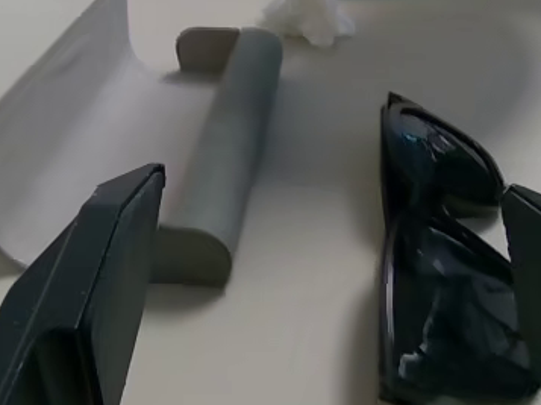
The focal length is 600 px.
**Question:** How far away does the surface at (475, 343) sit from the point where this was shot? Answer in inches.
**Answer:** 6.7 in or so.

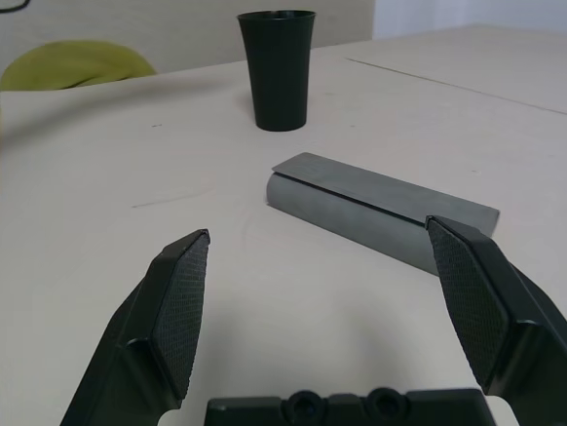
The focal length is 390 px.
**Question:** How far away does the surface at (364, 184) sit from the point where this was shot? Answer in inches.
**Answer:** 9.6 in or so.

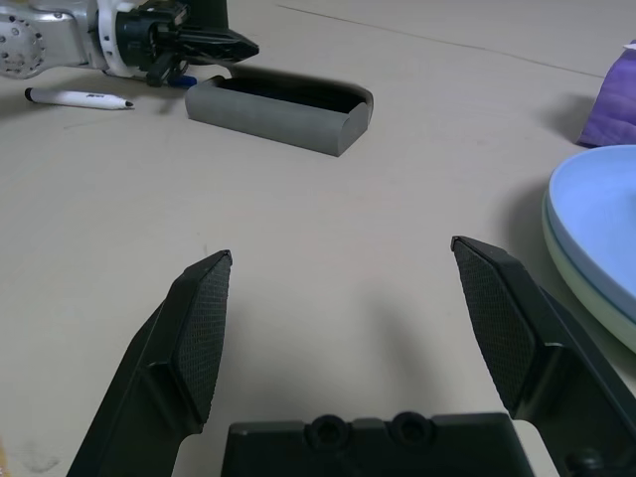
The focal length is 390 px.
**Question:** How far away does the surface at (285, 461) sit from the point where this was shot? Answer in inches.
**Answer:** 2.4 in or so.

